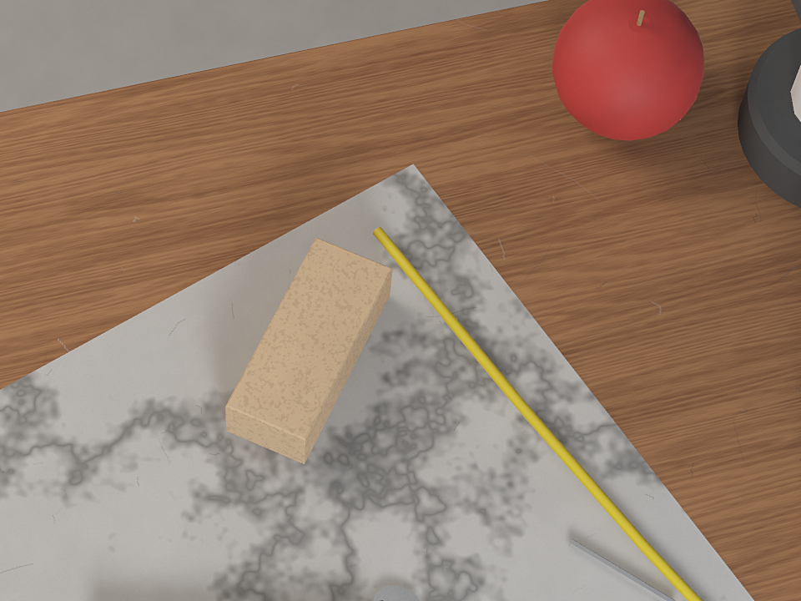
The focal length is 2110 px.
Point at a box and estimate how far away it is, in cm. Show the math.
Location: (309, 351)
Opposite edges: (260, 444), (356, 254)
Apparent span = sqrt((356 - 260)^2 + (444 - 254)^2) = 213 px
True span: about 10.9 cm
Distance from the camera = focal length * true span / apparent span = 2110 * 10.9 / 213 = 108.0 cm
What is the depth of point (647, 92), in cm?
109.3
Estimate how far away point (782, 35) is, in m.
1.190
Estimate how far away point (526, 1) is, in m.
2.097
